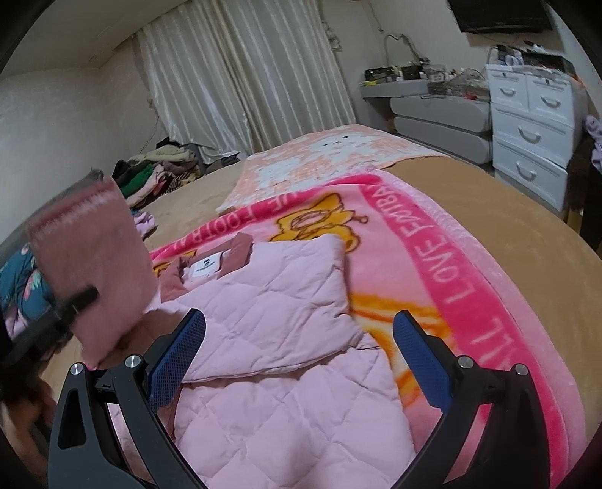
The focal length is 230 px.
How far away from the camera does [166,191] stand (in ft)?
5.88

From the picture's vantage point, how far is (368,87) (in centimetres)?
203.4

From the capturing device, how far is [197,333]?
3.84 inches

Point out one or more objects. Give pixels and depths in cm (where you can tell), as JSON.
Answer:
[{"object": "white label", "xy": [208, 266], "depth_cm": 46.3}, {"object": "white drawer chest", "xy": [529, 124]}, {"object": "pale pink quilted jacket", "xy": [271, 329], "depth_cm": 25.2}, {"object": "tan bed", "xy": [510, 211]}]

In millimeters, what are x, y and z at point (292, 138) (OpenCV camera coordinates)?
(-90, -1201, 2439)

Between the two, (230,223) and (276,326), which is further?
(230,223)

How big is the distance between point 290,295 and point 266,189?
600 mm

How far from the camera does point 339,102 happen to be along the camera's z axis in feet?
7.35

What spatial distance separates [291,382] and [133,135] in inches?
125.69

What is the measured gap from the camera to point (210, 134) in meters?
2.33

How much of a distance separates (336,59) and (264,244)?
103.05 inches

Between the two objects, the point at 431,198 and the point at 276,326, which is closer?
the point at 276,326

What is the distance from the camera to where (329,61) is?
6.423ft

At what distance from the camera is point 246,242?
455 mm

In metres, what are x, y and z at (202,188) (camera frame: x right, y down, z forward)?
(-0.581, -0.335, 1.264)

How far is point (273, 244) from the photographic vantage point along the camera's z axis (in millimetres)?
438

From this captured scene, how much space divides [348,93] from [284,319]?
2.73 metres
